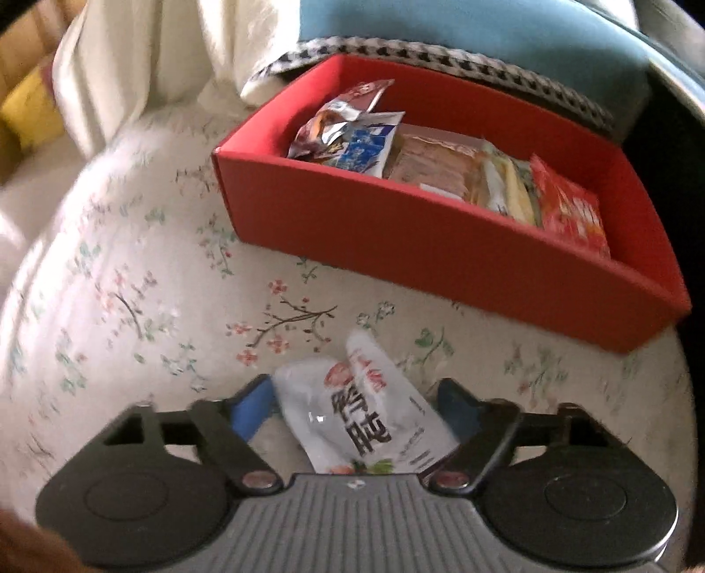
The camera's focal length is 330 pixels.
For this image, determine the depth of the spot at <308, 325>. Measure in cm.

Estimated at 17.6 cm.

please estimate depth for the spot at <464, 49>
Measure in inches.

The depth is 8.0 in.

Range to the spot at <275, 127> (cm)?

About 18.6 cm from the camera.

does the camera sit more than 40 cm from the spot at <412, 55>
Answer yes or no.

no

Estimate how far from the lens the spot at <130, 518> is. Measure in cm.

Approximately 4.0 cm.

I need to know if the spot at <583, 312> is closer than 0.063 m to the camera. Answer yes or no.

no

